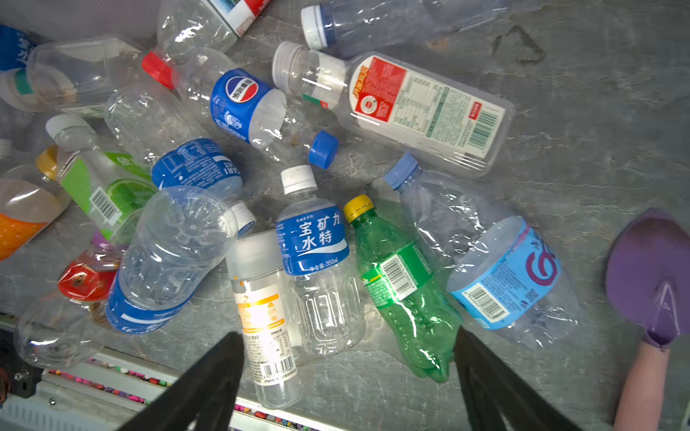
(1) Seen from the camera, would moving rightward make the gripper's sideways miss of the green bottle near <401, 283> worse?
Solution: no
(2) From the camera's view, if a tape measure were pulled out from the green bottle near <401, 283> to reach the gripper, which way would it extend, left or right?
Solution: left
